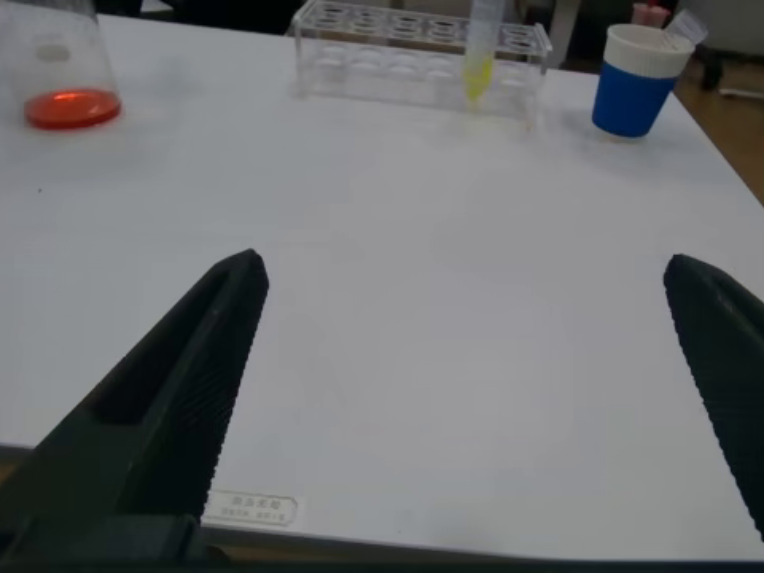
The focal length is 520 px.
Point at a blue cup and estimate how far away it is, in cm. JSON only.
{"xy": [648, 53], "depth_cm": 44.1}
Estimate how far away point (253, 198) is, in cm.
38.2
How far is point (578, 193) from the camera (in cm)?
43.1
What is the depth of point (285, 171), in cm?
41.2
